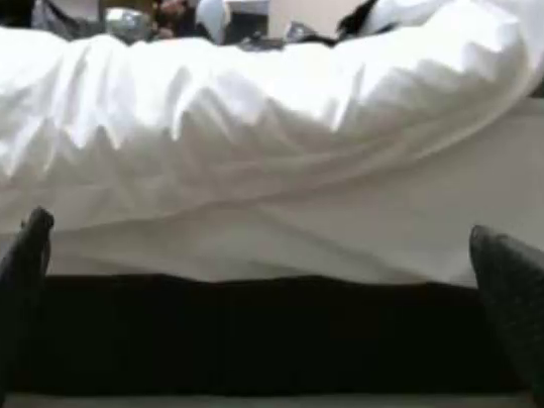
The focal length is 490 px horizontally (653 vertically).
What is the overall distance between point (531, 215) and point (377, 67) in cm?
27.4

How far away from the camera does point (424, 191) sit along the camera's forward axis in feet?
2.116

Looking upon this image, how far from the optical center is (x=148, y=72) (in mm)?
564

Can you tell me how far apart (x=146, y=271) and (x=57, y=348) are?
0.465ft

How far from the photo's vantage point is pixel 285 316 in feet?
2.116

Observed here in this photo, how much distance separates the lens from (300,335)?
65.3 centimetres

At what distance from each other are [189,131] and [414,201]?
11.57 inches

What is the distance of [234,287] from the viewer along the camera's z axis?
2.052 feet

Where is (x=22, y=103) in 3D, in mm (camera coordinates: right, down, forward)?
(-273, -83, 520)

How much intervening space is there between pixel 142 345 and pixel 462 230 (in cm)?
43.0

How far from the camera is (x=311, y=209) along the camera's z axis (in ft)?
2.010

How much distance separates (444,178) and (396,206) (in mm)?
71

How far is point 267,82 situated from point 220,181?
103 millimetres

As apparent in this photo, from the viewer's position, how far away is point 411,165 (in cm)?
63.5

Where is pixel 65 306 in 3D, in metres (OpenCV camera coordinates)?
(-0.257, 0.095, 0.584)

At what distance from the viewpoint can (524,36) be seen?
673 mm

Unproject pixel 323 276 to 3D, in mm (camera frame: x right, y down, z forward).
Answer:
(66, 72, 646)

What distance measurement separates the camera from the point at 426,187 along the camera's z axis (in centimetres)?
64.6
